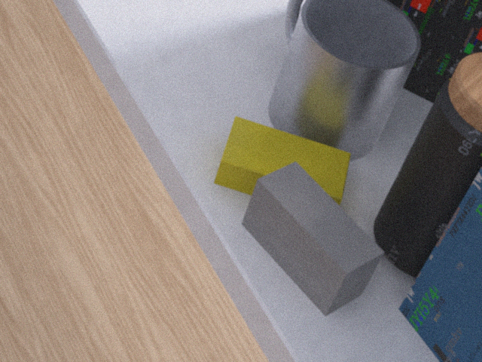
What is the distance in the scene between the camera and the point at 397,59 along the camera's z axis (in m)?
0.709

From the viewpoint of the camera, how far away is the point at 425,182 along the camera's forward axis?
60.2 cm

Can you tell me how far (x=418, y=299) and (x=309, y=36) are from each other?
0.178 meters

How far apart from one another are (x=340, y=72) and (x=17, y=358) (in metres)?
0.978

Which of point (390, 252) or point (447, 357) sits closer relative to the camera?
point (447, 357)

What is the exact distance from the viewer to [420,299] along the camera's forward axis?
2.012 ft

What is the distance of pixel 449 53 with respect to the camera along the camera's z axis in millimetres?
744

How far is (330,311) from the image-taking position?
24.33 inches

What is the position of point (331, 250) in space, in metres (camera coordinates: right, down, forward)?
(0.052, 0.040, 0.596)

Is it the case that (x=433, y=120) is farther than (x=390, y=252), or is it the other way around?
(x=390, y=252)

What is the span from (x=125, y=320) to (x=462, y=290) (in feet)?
3.460

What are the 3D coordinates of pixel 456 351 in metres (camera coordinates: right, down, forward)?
(0.125, 0.098, 0.598)

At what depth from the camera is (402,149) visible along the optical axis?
0.734 metres

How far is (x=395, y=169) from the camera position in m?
0.719

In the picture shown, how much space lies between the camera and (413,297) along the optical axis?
2.028ft

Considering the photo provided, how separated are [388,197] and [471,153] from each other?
3.49 inches

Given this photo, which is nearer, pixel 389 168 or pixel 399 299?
pixel 399 299
